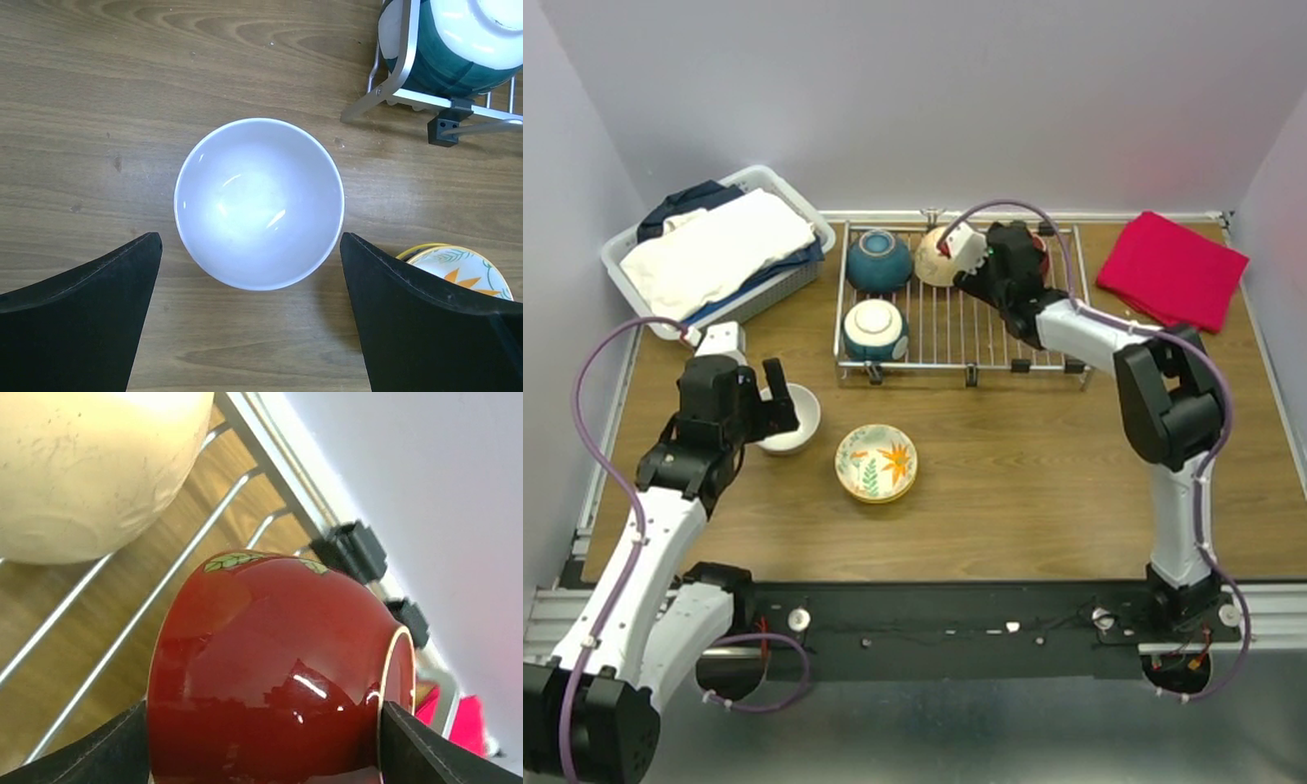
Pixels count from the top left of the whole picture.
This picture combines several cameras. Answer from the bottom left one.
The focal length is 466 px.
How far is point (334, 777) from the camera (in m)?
0.13
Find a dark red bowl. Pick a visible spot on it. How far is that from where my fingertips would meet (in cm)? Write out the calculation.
Where the fingertips would meet: pixel (265, 713), depth ≈ 14.9 cm
Dark red bowl: pixel (270, 696), depth ≈ 12.5 cm
Forward = object depth - fingertip depth = 12.5 - 14.9 = -2.4 cm
Right of the fingertips ≈ 0.2 cm
Down from the fingertips ≈ -0.7 cm
Total distance = √(forward² + right² + down²) = √((-2.4)² + 0.2² + (-0.7)²) = 2.5 cm
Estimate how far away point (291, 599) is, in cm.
13.8
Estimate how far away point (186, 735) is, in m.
0.13
